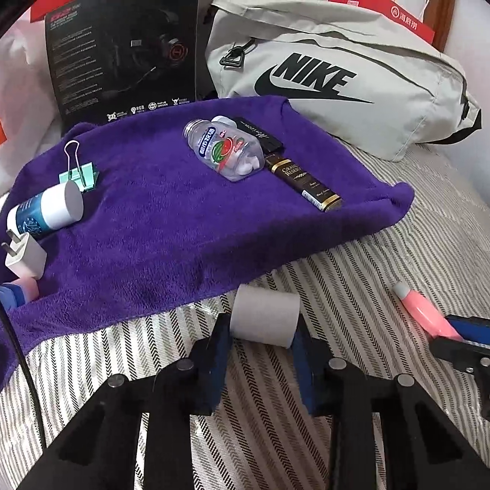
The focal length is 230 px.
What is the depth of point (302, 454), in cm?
9.0
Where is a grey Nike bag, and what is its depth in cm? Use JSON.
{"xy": [358, 74], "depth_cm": 18.3}
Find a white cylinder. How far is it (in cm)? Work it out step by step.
Location: (264, 315)
Edges: (232, 309), (297, 322)
Span in the image = √((297 - 232)² + (322 - 309)²) = 66 px
Physical span ≈ 3.1 cm
Depth = focal length · physical span / span in the image = 230 · 3.1 / 66 = 10.8 cm
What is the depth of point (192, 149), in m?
0.19
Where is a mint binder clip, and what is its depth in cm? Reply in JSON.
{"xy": [84, 176], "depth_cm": 16.2}
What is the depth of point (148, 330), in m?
0.12
